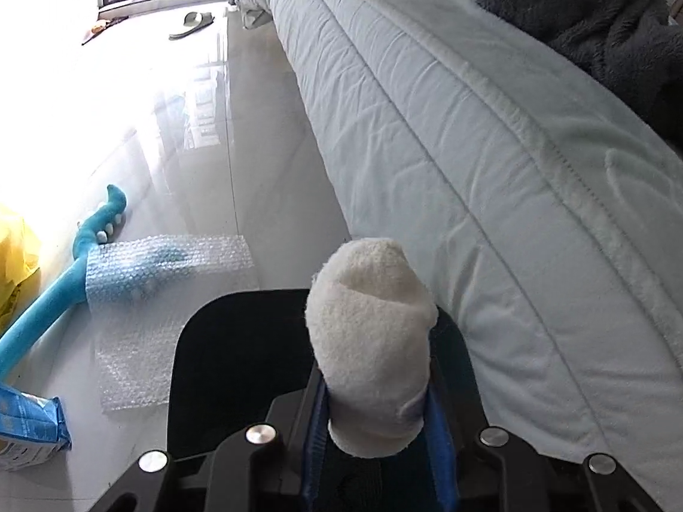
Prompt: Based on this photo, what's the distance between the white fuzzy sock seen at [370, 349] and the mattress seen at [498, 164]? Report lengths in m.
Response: ~0.169 meters

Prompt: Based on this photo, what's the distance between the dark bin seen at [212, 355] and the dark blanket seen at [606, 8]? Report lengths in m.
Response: ~0.455 meters

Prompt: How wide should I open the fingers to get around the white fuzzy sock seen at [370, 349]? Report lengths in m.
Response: ~0.034 meters

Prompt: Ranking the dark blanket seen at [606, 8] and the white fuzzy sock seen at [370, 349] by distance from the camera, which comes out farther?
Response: The dark blanket

